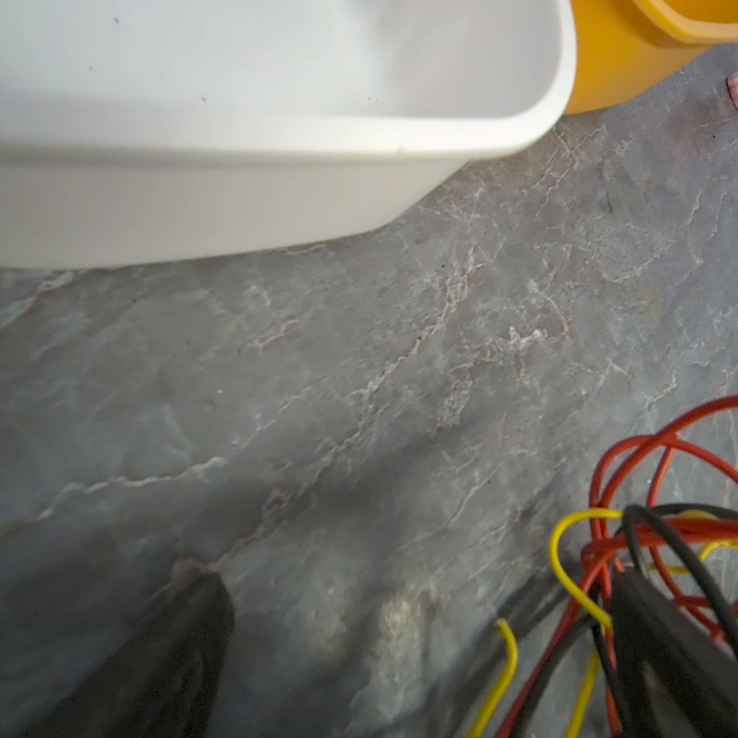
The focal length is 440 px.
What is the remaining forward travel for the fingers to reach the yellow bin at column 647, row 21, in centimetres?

about 12.1 cm

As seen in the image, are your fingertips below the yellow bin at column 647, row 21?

yes

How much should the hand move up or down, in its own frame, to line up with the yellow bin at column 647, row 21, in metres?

0.114 m up

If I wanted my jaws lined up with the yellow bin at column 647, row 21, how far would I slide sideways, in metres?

0.084 m to the right

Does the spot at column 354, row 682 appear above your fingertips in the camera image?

no

